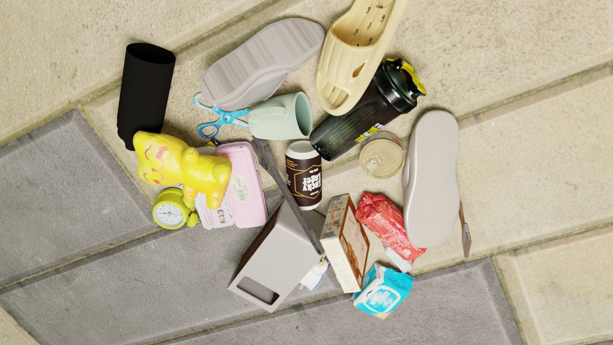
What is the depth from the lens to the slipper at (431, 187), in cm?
85.4
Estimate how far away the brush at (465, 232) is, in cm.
84.3
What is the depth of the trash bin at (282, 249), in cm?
96.7
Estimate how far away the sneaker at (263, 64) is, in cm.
78.7
